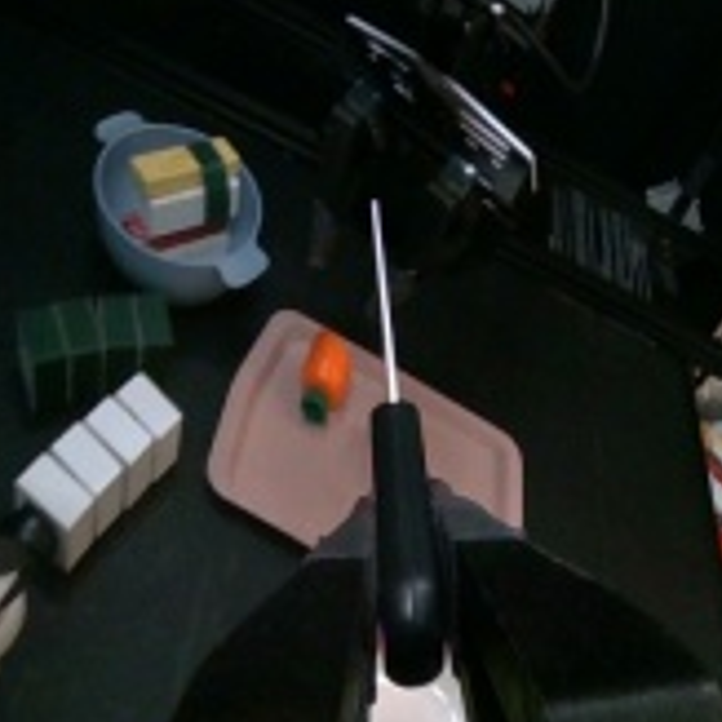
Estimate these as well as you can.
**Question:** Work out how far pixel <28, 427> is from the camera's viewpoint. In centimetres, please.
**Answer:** 43.2 cm

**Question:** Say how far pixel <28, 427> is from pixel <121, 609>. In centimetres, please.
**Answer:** 10.9 cm

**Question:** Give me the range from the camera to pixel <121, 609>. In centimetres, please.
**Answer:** 39.1 cm

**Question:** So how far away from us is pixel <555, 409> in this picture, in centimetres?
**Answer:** 58.9 cm

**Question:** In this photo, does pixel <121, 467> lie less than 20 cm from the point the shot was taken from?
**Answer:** no

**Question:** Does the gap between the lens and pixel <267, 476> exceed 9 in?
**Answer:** yes

